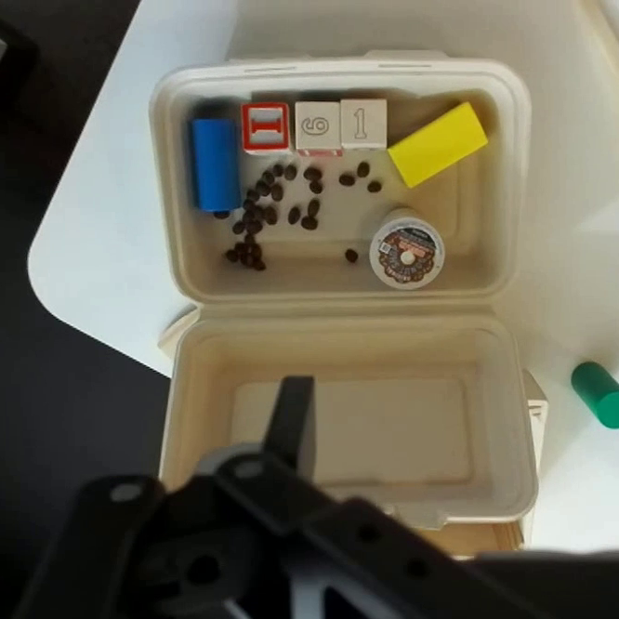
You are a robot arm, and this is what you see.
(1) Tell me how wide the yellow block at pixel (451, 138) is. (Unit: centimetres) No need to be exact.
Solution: 3 centimetres
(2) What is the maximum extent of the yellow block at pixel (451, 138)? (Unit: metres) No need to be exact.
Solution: 0.06 metres
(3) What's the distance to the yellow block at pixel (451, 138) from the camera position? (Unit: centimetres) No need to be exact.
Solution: 45 centimetres
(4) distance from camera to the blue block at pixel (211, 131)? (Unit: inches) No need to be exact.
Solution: 18 inches
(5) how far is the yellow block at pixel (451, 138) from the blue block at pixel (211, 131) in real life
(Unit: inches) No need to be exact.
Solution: 6 inches
